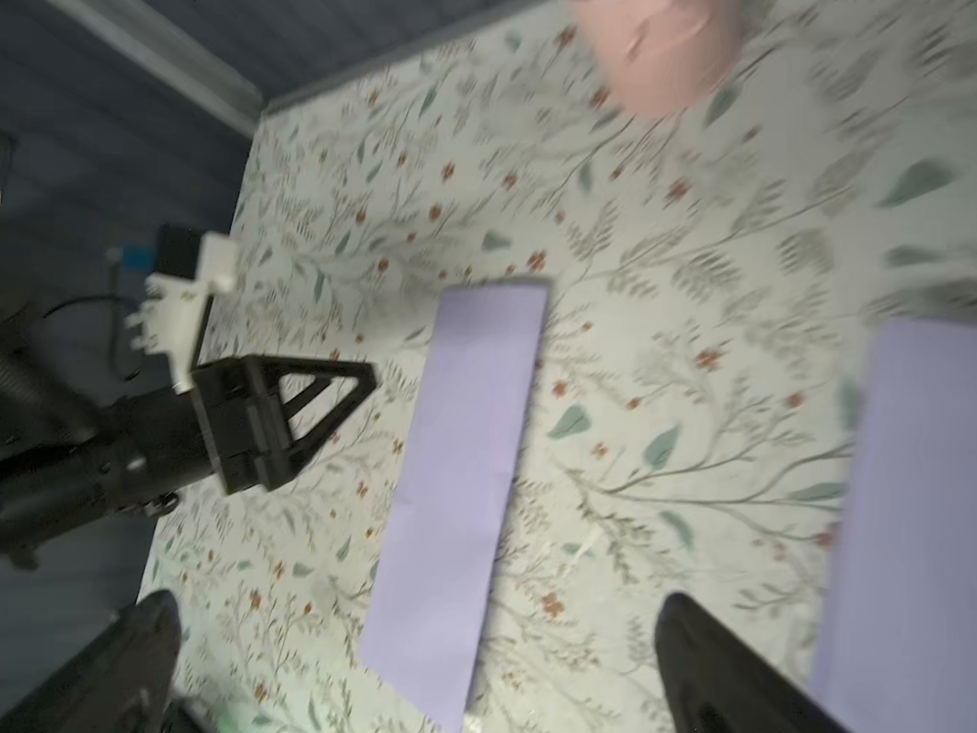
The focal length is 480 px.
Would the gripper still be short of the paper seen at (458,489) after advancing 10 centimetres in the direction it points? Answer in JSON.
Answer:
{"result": true}
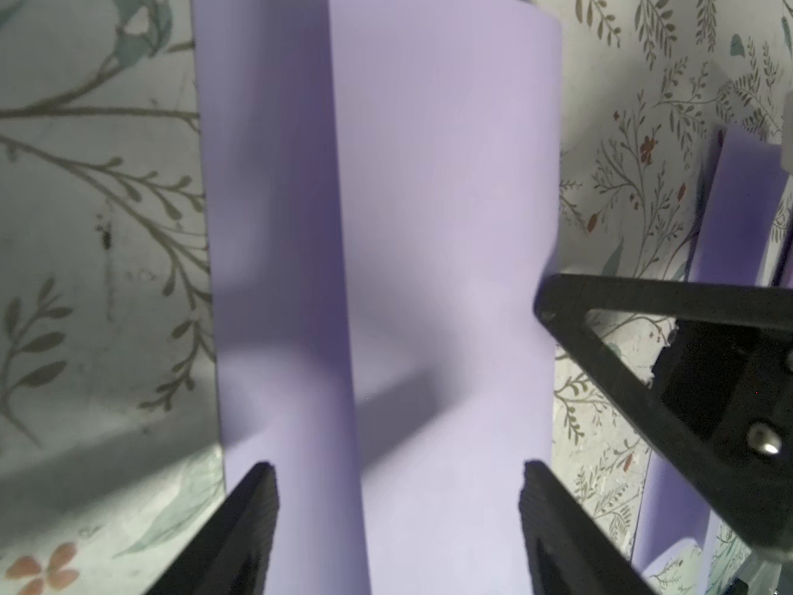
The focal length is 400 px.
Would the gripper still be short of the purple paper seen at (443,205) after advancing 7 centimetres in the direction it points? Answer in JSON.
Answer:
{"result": false}
